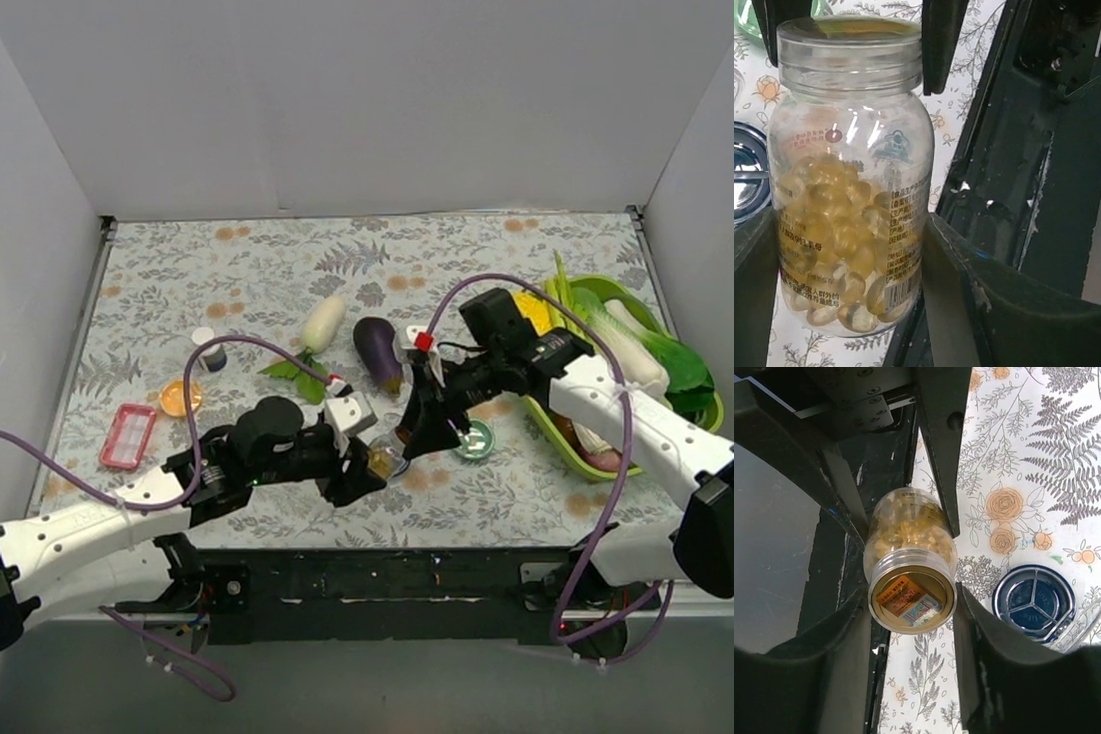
**Question:** How far is the spot at (868, 108) from me, looking through this camera, in inches?
**Answer:** 3.9

**Question:** which one closer to camera, the spot at (990, 295) or the spot at (936, 346)?
**Answer:** spot at (990, 295)

**Question:** What is the depth value of the spot at (823, 47), in inches?
**Answer:** 3.5

**Question:** How far does the spot at (743, 274) sit from the spot at (990, 295), in inches?
**Answer:** 2.2

**Question:** what depth is the spot at (981, 176) at
[inches]
**Answer:** 13.3

**Question:** Depth to the spot at (1030, 230), please. [inches]
**Answer:** 13.2

**Question:** From the camera, how far is the spot at (743, 274), in inches?
**Answer:** 3.6

